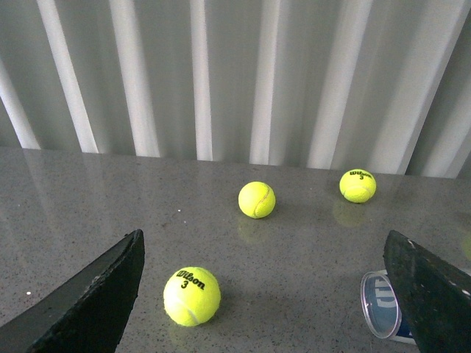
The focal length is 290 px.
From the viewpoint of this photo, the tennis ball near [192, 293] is 13.0 in away.
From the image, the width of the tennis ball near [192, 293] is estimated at 2.6 in.
